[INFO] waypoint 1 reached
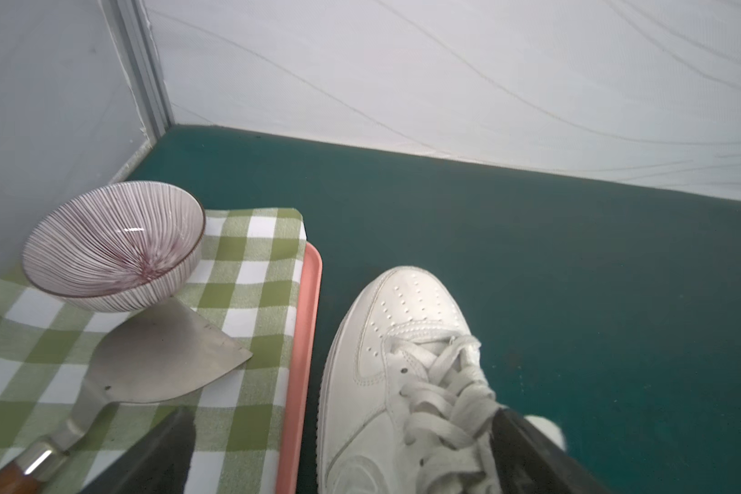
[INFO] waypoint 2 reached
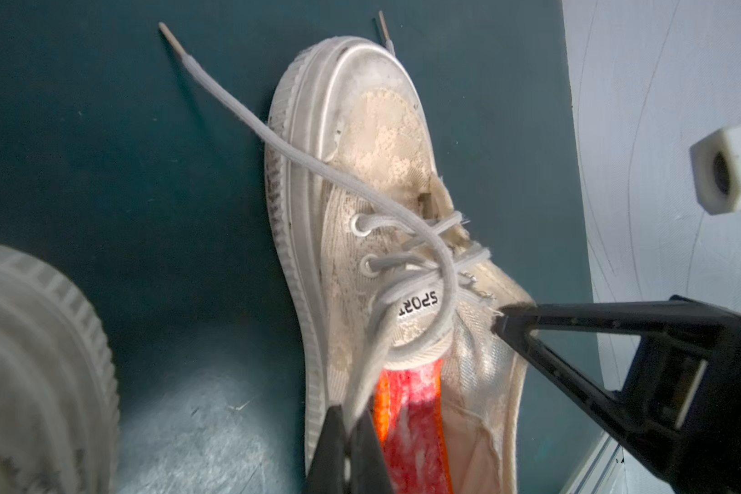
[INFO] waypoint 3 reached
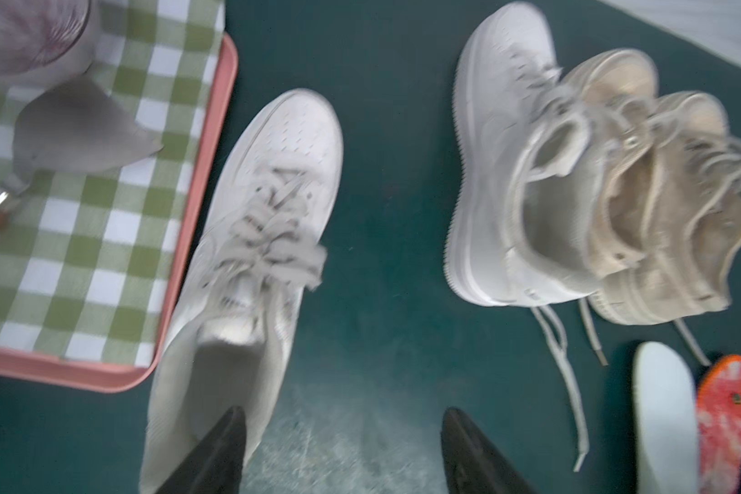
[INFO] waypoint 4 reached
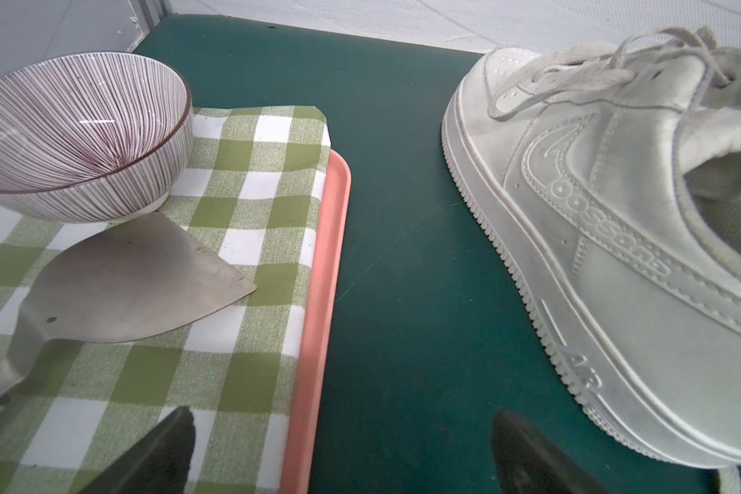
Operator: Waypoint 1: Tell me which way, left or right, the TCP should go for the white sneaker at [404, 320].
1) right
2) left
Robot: 1
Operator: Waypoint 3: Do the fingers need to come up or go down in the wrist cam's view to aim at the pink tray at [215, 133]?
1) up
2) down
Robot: 1
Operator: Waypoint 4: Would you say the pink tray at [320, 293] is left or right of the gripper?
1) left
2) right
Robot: 1
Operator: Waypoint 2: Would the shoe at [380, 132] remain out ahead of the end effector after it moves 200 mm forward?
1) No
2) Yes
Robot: 1
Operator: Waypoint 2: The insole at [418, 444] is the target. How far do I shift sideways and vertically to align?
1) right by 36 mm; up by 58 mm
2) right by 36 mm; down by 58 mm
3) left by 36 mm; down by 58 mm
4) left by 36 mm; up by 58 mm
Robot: 2
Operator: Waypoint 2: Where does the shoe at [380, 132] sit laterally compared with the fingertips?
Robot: right by 18 mm
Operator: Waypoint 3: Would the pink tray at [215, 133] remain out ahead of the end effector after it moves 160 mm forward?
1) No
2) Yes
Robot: 2
